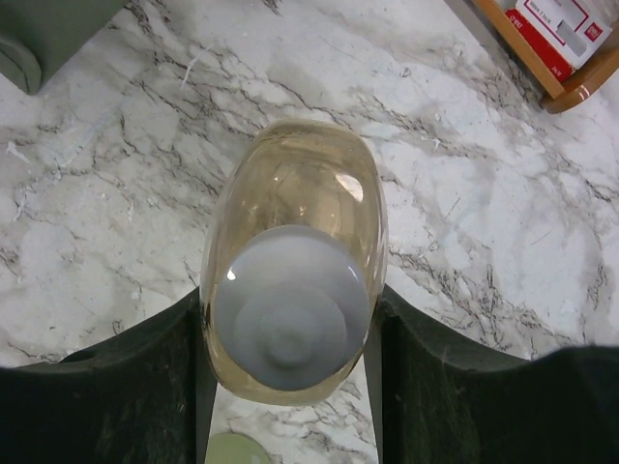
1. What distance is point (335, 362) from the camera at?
78 mm.
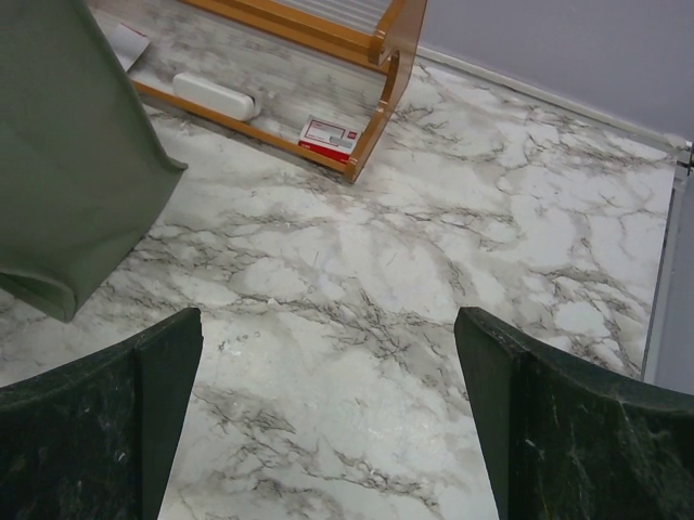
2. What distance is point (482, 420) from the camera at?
123 mm.
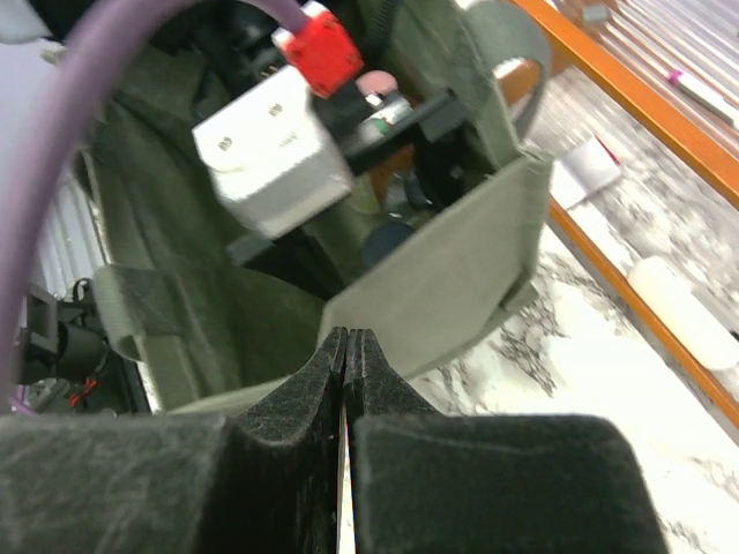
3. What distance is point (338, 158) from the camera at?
155 mm.
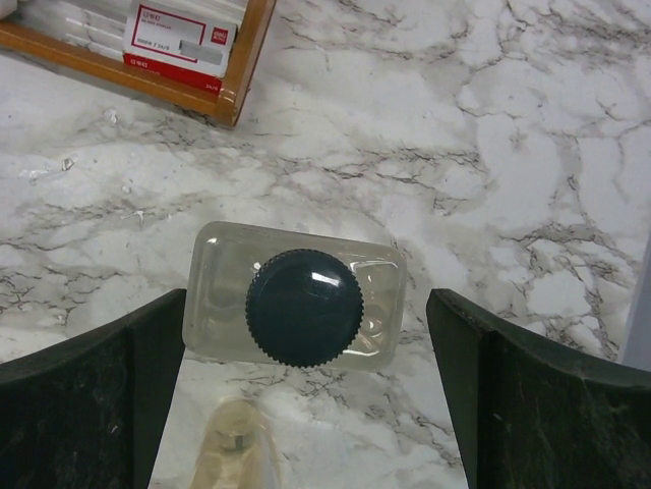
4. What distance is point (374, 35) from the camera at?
306 mm.
